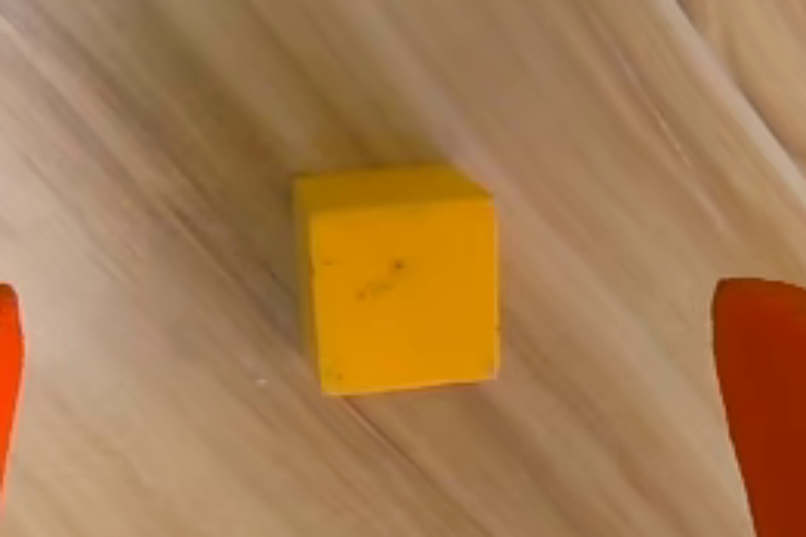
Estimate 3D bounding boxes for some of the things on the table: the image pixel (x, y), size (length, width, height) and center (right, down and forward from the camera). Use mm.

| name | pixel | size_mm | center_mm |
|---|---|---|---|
| yellow cube | [396, 266] | [43, 40, 39] | [-4, 0, 270] |

